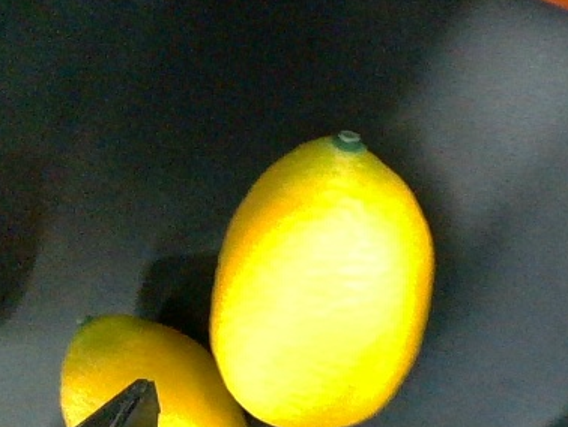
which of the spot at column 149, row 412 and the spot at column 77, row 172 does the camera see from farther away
spot at column 77, row 172
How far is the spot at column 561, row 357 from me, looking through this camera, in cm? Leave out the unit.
17.9
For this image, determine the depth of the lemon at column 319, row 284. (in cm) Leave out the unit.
14.7
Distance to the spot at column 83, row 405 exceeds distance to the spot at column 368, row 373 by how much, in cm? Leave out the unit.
5.1
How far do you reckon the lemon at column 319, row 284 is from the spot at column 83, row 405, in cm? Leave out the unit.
10.6
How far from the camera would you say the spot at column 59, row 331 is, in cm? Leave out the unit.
26.7
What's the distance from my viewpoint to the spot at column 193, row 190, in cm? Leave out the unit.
22.7
